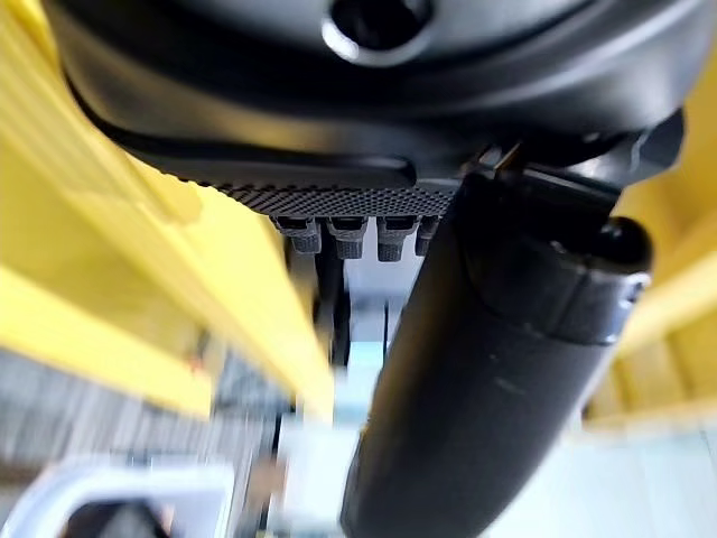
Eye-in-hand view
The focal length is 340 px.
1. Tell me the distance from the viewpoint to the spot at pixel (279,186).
about 7.1 cm
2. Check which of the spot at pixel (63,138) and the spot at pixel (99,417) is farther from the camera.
the spot at pixel (99,417)
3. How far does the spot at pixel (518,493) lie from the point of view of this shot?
about 7.2 cm
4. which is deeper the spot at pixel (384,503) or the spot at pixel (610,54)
the spot at pixel (384,503)
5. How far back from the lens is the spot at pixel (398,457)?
about 7.3 cm
